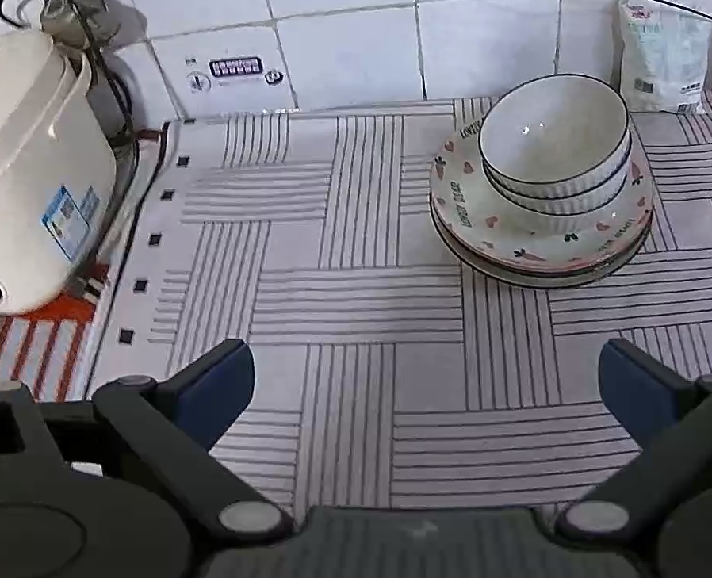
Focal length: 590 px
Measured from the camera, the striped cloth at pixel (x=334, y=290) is 52.4 cm away.
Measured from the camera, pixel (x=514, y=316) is 47.9 cm away.
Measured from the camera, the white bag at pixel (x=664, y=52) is 51.6 cm away.
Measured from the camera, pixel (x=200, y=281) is 55.2 cm away.
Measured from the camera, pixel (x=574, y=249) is 46.9 cm away.
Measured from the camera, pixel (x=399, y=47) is 59.3 cm away.
